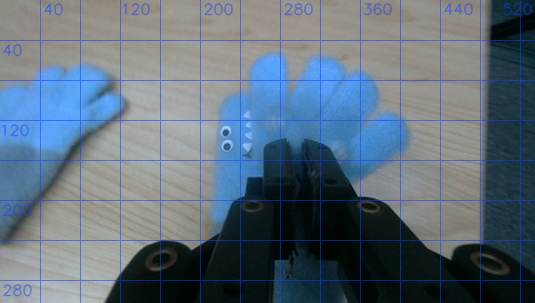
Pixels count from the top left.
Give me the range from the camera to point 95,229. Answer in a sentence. Point 95,229 has a depth from the camera of 0.164 meters.
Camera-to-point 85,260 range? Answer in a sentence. From where the picture was taken, point 85,260 is about 0.157 meters away.
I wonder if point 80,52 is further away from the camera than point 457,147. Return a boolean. True
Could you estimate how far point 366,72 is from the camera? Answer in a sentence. Point 366,72 appears at a camera distance of 0.213 meters.
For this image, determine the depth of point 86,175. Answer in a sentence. Along the camera's viewing axis, point 86,175 is 0.178 meters out.
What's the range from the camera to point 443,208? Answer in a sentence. The range from the camera to point 443,208 is 0.170 meters.
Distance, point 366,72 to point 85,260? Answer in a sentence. distance from point 366,72 to point 85,260 is roughly 0.228 meters
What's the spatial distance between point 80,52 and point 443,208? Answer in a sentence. Taking depth into account, point 80,52 and point 443,208 are 0.290 meters apart.
